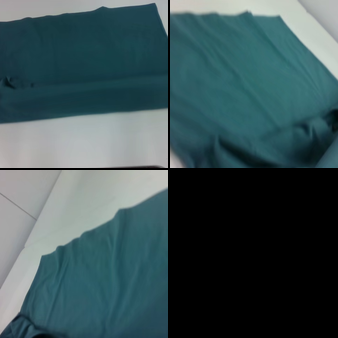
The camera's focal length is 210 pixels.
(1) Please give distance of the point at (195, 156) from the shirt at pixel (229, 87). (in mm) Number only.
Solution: 130
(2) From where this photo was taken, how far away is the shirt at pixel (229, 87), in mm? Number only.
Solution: 340
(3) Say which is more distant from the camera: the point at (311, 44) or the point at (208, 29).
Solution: point at (311, 44)
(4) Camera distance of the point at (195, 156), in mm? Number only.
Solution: 236
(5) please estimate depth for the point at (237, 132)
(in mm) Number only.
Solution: 286
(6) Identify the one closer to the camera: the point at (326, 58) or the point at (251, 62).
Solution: point at (251, 62)
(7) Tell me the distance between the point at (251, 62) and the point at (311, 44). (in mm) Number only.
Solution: 369
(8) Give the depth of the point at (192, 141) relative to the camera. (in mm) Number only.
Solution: 241
